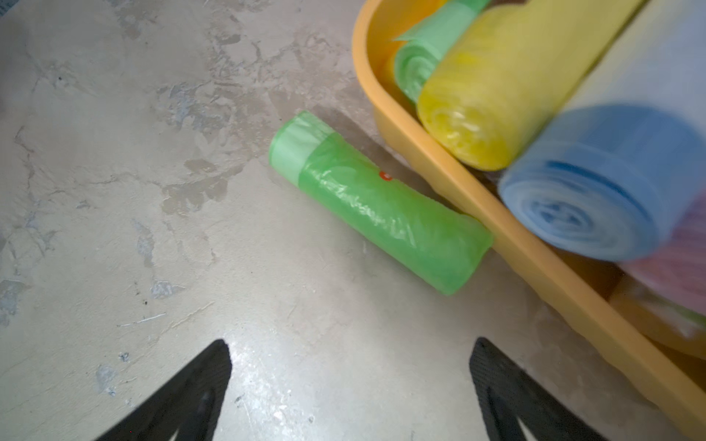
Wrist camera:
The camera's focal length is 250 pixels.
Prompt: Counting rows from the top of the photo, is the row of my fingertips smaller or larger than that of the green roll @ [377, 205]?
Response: The row number is larger for the fingertips.

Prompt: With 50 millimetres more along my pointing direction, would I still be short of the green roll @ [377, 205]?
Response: yes

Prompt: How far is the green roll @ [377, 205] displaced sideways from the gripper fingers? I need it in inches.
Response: Estimate: 0.7 inches right.

